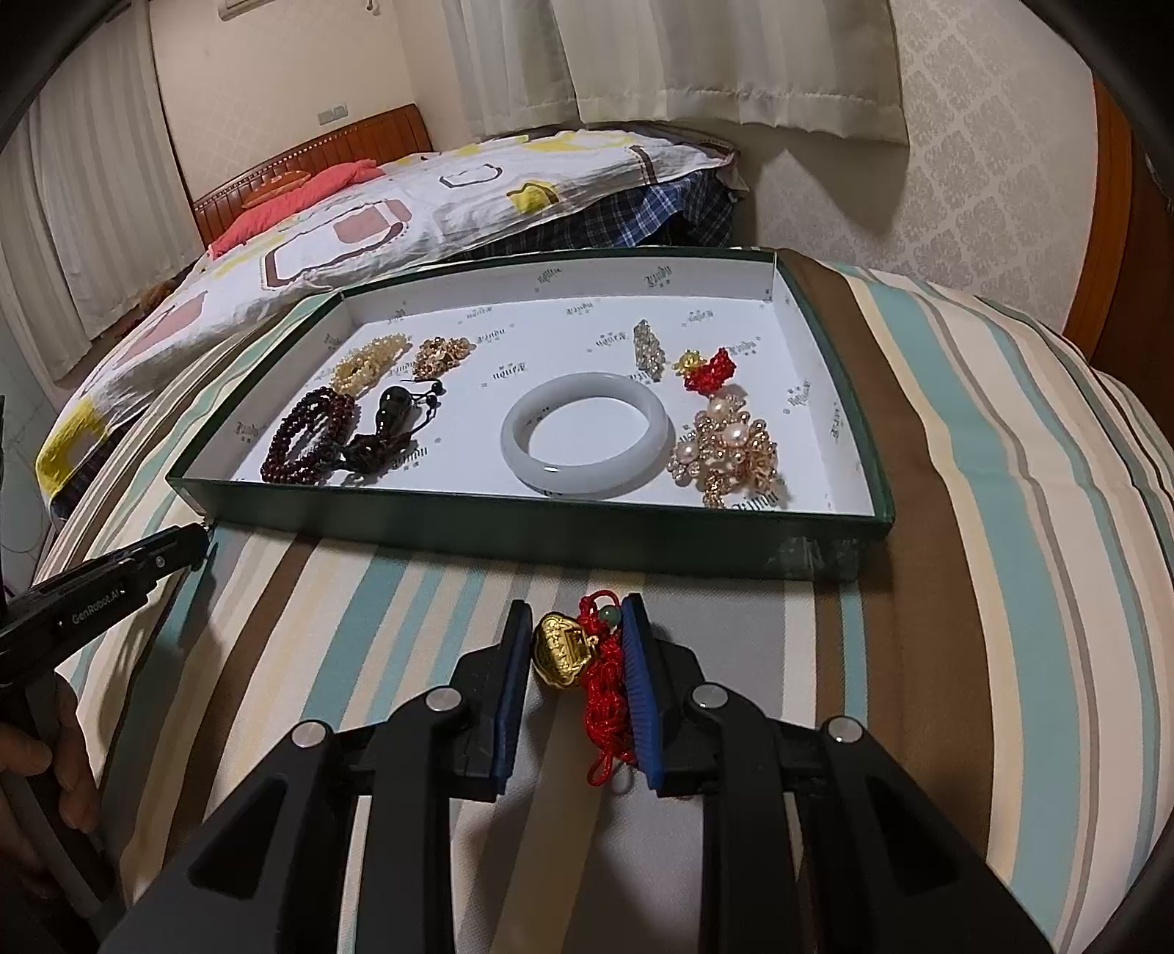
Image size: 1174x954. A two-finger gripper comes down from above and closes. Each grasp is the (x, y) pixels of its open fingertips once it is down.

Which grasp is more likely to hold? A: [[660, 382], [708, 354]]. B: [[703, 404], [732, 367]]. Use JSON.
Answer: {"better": "B", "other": "slips"}

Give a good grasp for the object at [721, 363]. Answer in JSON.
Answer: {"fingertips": [[673, 402], [740, 361]]}

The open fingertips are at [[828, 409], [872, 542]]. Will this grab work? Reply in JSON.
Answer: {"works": false, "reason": "misses"}

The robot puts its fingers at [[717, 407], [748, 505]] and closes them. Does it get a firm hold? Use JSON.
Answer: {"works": true}

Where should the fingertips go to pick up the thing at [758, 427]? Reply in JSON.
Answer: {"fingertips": [[715, 395], [736, 524]]}

